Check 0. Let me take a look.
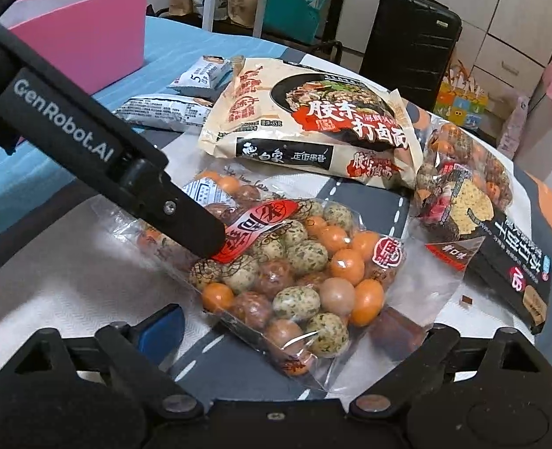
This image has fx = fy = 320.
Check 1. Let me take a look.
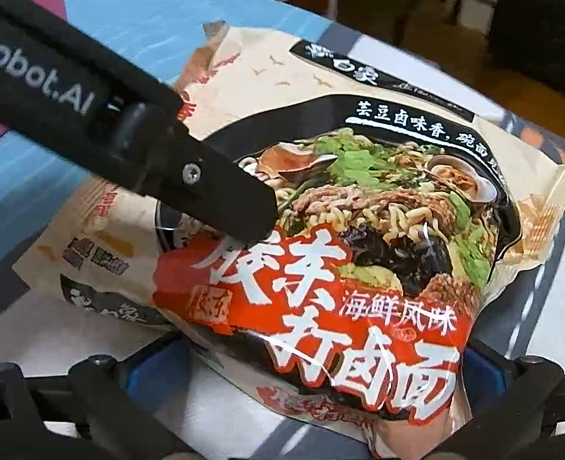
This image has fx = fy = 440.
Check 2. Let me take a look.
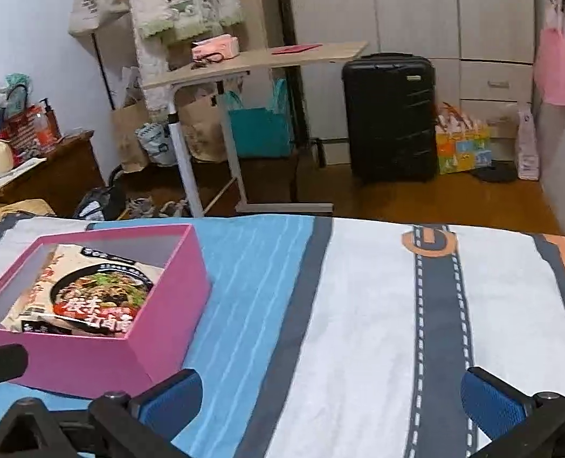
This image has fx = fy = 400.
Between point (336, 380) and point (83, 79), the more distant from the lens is point (83, 79).
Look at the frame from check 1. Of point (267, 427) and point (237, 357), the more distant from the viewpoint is point (267, 427).
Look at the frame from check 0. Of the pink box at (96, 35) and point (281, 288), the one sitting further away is the pink box at (96, 35).
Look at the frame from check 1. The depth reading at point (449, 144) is 0.134 meters.
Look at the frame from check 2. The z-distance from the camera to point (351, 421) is 0.330 meters.
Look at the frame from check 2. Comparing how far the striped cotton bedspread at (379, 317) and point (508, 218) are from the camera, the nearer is the striped cotton bedspread at (379, 317).
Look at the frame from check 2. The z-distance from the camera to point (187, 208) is 1.687 meters.
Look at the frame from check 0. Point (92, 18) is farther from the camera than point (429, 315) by 0.079 meters.
